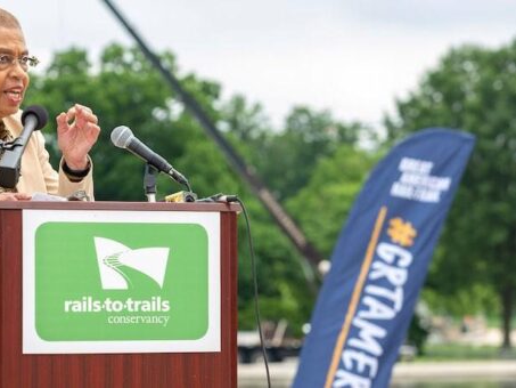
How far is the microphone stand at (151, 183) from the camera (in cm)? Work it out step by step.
Edges: (150, 165), (149, 202)
Physical size ≈ 8.5 cm
Size in pixels = √((150 - 149)² + (202 - 165)²) = 37 px
Focal length ≈ 2990 px
Distance = focal length · physical size / size in pixels = 2990 · 8.5 / 37 = 686.9 cm
